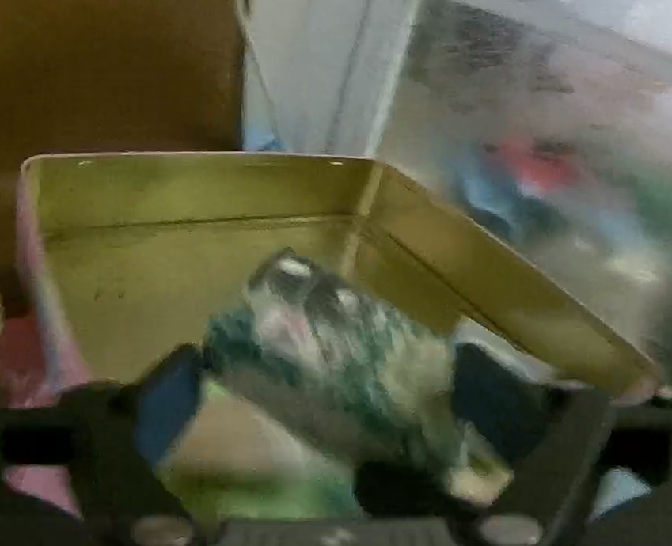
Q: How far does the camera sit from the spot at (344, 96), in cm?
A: 65.0
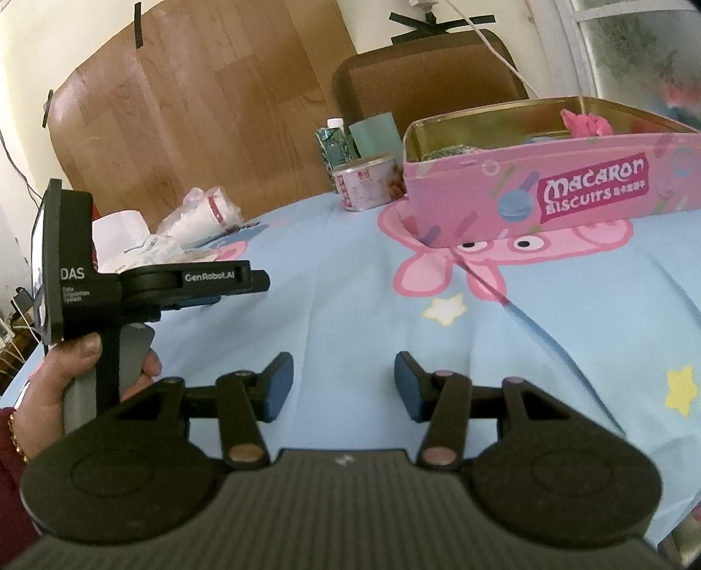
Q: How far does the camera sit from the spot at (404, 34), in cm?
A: 46.6
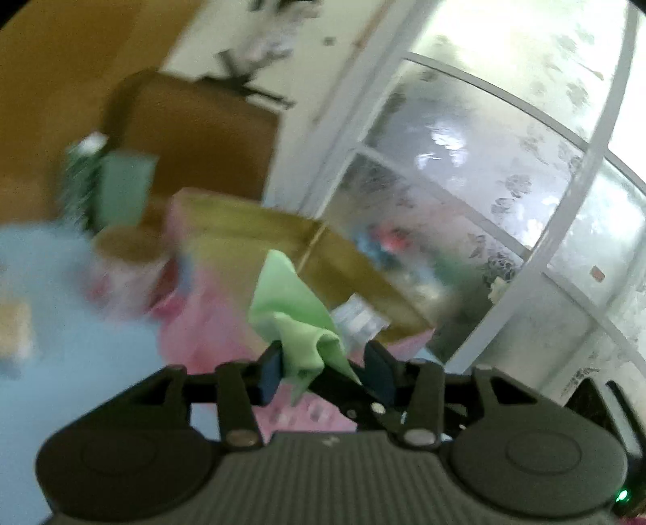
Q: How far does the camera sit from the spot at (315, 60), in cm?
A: 50.8
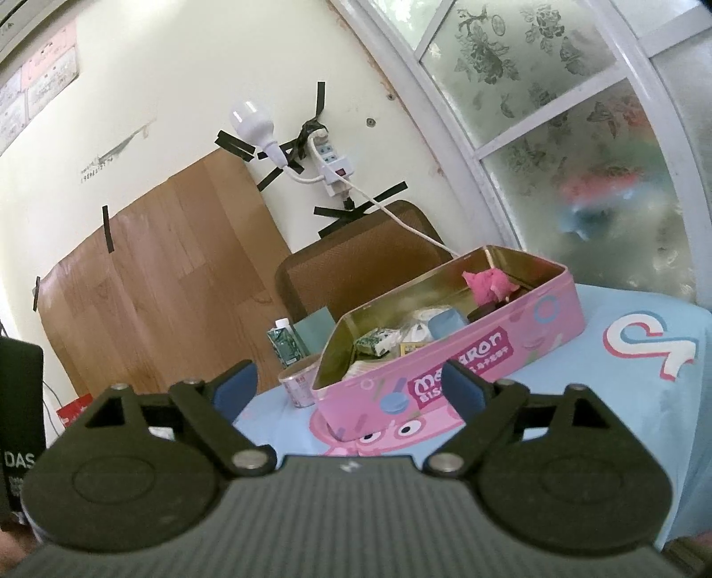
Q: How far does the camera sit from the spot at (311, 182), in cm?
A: 64.8
